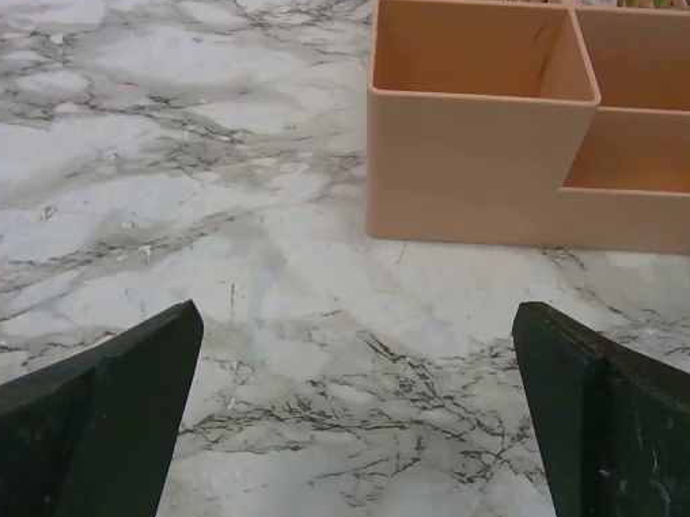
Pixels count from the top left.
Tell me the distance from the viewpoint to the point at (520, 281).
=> Estimated at 245 millimetres.
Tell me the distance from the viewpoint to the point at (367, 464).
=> Estimated at 202 millimetres.
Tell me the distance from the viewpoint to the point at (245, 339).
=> Estimated at 232 millimetres.
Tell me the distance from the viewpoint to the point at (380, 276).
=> Estimated at 249 millimetres.
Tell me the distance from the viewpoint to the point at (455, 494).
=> Estimated at 195 millimetres.
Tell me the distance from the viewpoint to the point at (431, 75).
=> Estimated at 244 millimetres.
